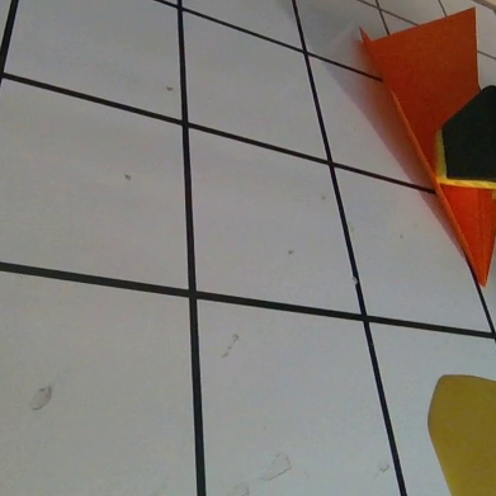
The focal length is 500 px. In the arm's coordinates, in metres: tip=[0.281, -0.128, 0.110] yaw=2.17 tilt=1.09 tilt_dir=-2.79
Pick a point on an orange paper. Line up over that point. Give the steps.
Orange paper: at (425, 62)
Spot straight below the gripper: (55, 463)
Error right in the image ≈ 0.233 m
Error up in the image ≈ 0.278 m
Image right, in the arm's axes = (cos(yaw), sin(yaw)) = (cos(2.17), sin(2.17)) = (-0.564, 0.826)
Image up, in the arm's axes = (-sin(yaw), cos(yaw)) = (-0.826, -0.564)
Move = error right * image right + error up * image up = 0.233 * (-0.564, 0.826) + 0.278 * (-0.826, -0.564) = (-0.361, 0.036) m
Goal = tip + move = (0.281, -0.128) + (-0.361, 0.036) = (-0.080, -0.092) m
Length of the move = sqrt((-0.361)^2 + 0.036^2) = 0.363 m
Lined up already (within 0.02 m)? 0.363 >= 0.02, so no
